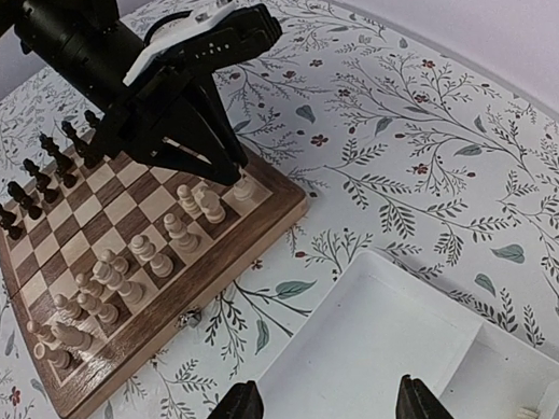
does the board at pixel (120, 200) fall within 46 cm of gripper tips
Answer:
Yes
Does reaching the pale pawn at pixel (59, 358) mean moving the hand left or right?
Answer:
Left
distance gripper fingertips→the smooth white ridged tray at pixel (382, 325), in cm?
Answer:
18.0 cm
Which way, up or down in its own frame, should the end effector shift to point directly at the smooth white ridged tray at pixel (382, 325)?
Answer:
Down
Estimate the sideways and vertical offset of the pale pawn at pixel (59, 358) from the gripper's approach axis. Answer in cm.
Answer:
21.3 cm to the left; 11.9 cm down
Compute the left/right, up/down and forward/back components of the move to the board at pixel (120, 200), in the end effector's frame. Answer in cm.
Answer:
19.6 cm to the left; 4.2 cm down; 23.3 cm forward
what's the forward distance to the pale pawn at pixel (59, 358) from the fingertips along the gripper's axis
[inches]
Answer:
3.7 in
